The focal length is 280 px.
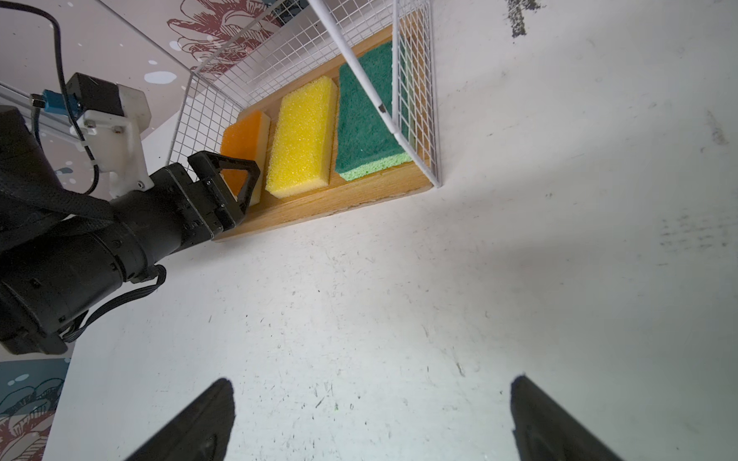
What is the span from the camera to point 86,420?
0.435 m

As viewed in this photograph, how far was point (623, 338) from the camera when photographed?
148 mm

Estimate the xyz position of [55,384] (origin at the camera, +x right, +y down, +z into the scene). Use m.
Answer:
(-0.615, 0.284, 0.556)

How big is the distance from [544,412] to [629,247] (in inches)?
5.26

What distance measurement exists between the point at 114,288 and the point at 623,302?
0.332 meters

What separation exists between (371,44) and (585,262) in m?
0.281

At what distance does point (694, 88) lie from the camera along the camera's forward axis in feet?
0.526

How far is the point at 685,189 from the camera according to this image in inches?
5.93

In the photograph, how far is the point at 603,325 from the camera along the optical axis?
0.503 feet

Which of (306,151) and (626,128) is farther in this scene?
(306,151)

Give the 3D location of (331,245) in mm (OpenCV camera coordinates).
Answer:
(-36, 13, 272)

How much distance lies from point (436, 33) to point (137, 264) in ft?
1.074

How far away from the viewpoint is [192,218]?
0.250m

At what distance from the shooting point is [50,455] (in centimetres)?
46.7

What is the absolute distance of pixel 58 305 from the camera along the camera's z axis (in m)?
0.180

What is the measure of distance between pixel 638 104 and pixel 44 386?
0.944 metres

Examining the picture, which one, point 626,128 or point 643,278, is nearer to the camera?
point 643,278

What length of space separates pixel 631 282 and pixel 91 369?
2.338 ft

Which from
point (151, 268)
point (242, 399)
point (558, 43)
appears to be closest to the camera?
point (558, 43)

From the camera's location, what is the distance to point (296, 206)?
29.2cm

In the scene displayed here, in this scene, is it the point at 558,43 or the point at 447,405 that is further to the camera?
the point at 558,43

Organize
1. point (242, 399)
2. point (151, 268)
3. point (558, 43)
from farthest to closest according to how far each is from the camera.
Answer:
point (242, 399) → point (151, 268) → point (558, 43)

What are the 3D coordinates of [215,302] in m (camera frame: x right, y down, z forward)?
(-0.187, 0.083, 0.344)
